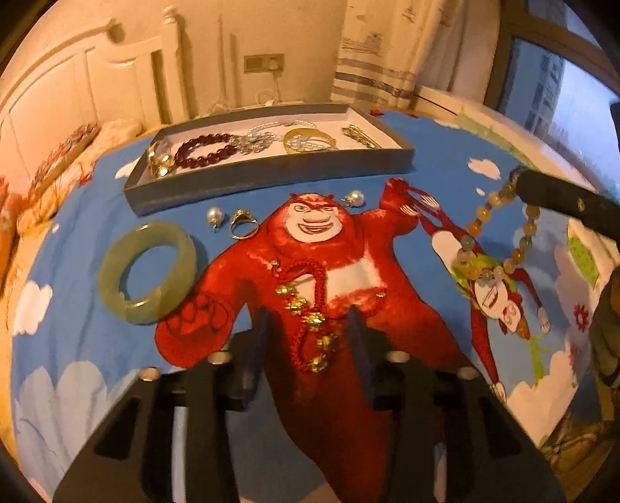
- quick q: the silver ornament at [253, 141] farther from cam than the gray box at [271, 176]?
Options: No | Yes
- Yes
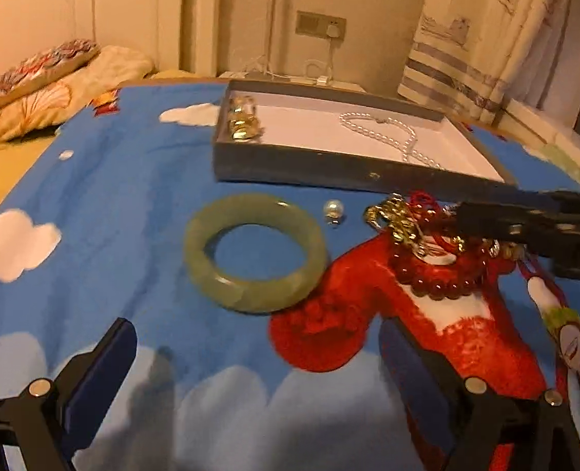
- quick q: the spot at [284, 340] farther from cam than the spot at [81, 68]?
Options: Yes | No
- No
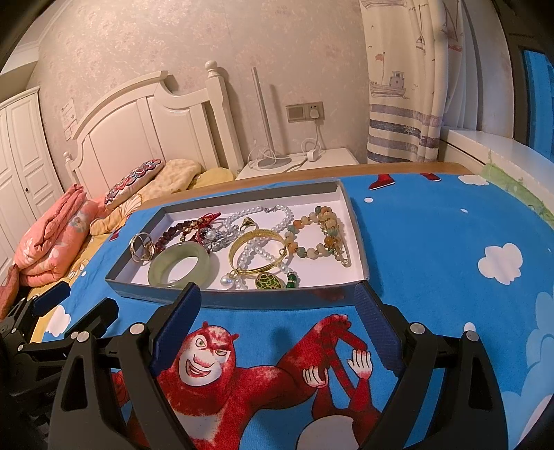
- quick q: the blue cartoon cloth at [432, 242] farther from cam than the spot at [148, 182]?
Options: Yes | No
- No
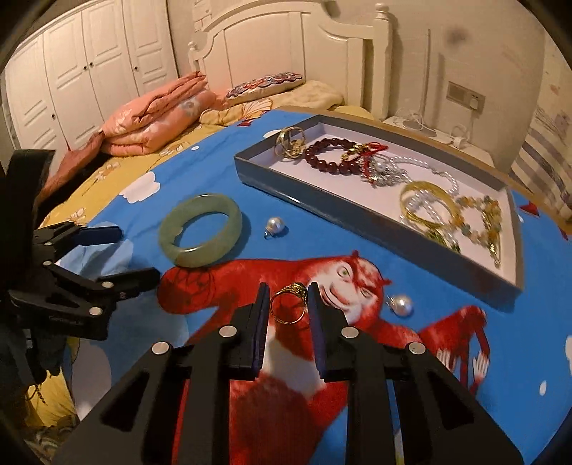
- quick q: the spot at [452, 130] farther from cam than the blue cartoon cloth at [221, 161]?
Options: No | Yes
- Yes
